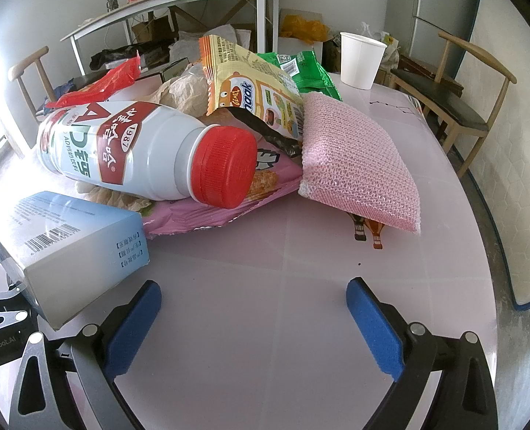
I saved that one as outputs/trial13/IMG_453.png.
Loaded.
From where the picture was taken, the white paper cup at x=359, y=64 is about 264mm away.
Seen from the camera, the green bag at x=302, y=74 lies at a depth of 217mm.
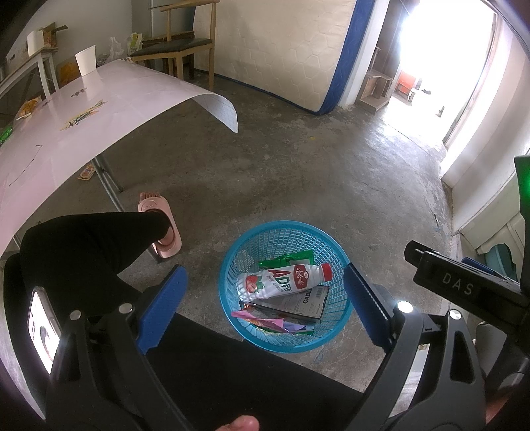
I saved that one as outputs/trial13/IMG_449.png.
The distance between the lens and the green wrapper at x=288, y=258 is 445mm.
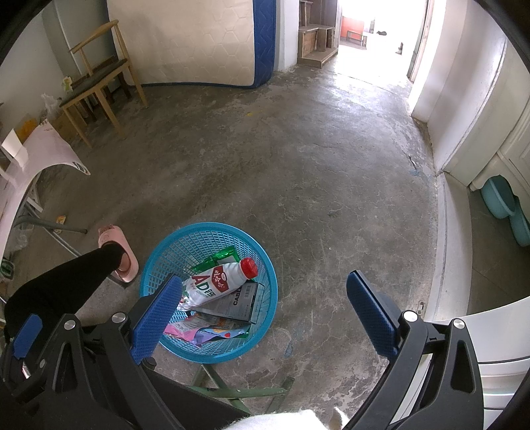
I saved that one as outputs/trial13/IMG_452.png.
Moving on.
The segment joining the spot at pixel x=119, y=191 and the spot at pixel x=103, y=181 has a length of 178mm.
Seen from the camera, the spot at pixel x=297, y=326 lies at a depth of 457mm.
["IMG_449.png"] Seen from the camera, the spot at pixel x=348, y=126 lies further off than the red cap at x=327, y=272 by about 736mm.
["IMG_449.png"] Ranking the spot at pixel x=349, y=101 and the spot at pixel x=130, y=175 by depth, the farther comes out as the spot at pixel x=349, y=101.
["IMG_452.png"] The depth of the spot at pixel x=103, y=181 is 746mm.
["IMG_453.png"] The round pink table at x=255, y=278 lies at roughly 112mm from the camera.
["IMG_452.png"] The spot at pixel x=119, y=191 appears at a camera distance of 704mm.
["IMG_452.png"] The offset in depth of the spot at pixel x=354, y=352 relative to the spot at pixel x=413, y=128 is -403mm.
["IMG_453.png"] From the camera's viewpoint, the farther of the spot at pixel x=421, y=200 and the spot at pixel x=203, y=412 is the spot at pixel x=421, y=200.
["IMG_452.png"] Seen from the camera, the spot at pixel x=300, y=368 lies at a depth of 402mm.
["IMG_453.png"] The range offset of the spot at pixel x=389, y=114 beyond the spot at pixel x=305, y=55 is 35mm.
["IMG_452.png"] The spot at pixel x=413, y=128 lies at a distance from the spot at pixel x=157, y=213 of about 1290mm.
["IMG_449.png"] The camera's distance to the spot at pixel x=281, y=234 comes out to 420mm.
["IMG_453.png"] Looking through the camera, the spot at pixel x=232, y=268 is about 115mm away.
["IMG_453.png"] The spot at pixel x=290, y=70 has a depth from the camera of 224mm.
